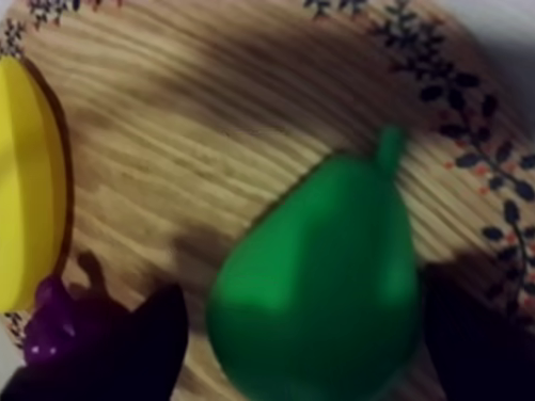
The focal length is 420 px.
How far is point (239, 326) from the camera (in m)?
0.12
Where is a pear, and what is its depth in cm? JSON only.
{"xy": [318, 267], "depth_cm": 11.4}
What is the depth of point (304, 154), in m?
0.15
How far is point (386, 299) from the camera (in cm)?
11.8
